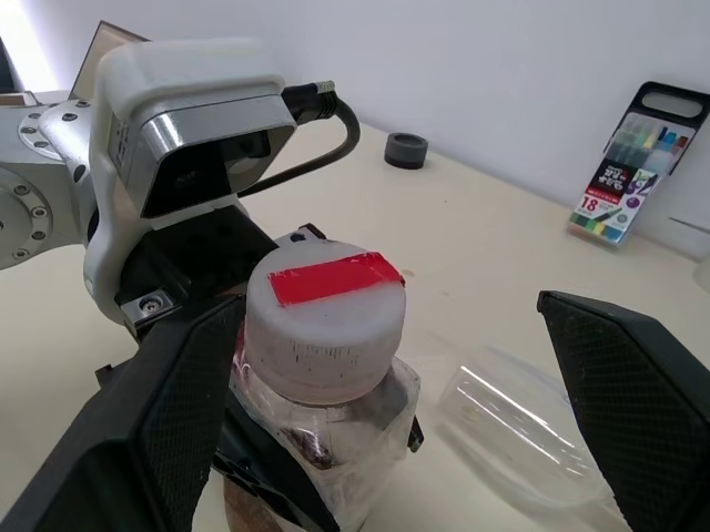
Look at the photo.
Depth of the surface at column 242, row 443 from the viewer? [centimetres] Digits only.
11.8
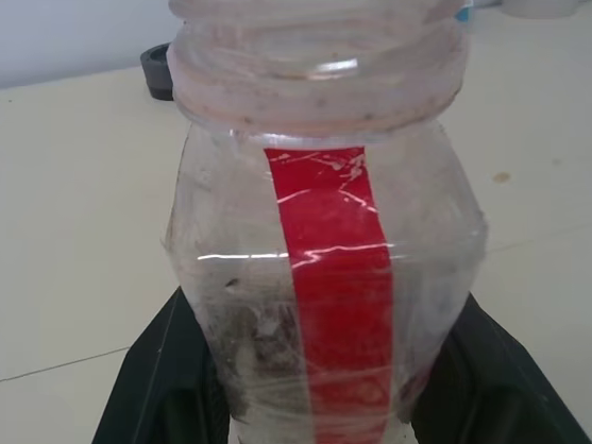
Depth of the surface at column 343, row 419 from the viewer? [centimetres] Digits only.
6.6
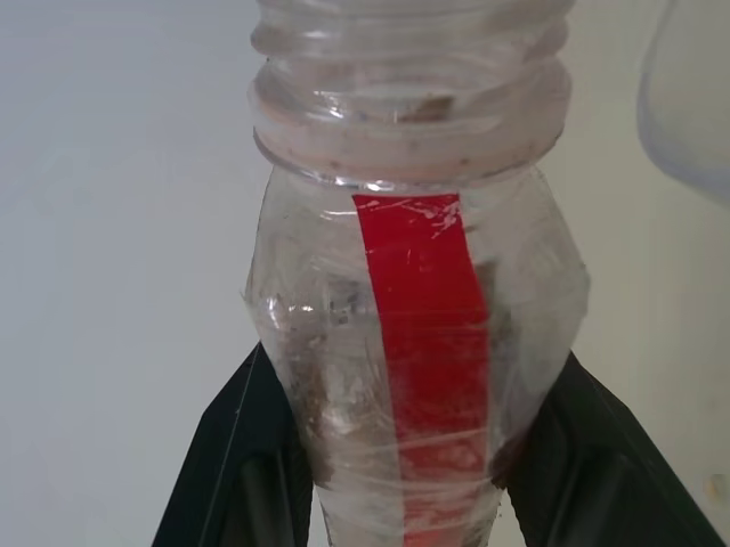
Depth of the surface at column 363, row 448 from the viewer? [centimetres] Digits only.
6.5
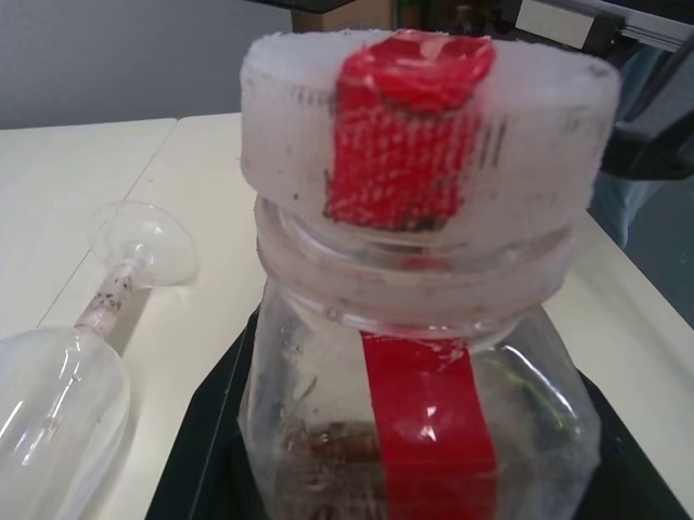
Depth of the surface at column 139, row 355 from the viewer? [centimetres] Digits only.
26.4
